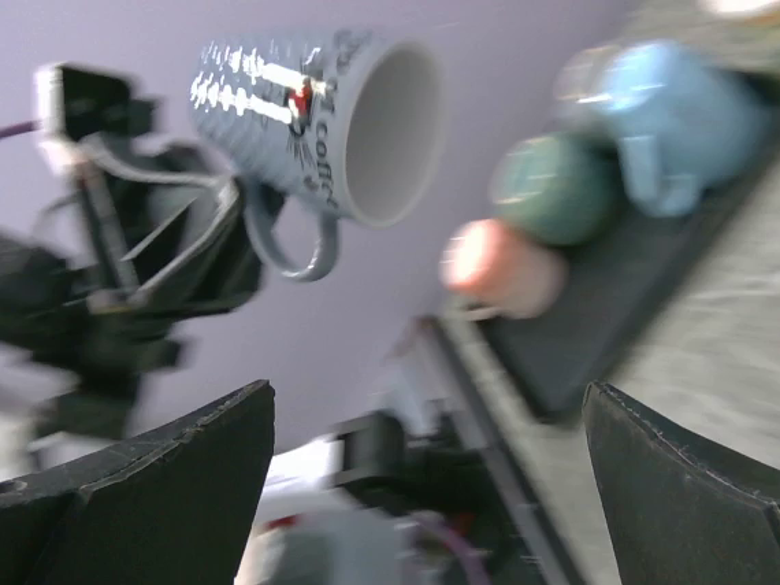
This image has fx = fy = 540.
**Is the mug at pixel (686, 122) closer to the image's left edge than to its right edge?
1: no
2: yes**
1: no

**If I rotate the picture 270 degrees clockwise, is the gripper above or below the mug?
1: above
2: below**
2: below

